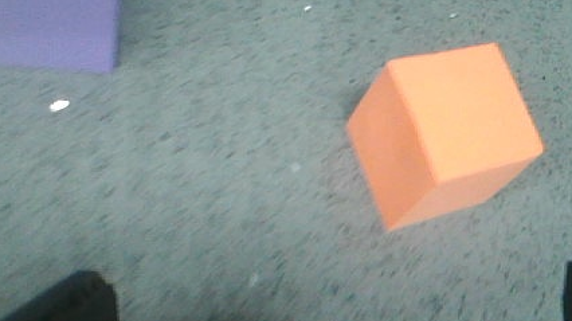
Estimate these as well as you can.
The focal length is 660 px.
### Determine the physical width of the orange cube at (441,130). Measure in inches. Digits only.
3.3

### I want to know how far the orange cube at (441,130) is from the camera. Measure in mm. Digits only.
282

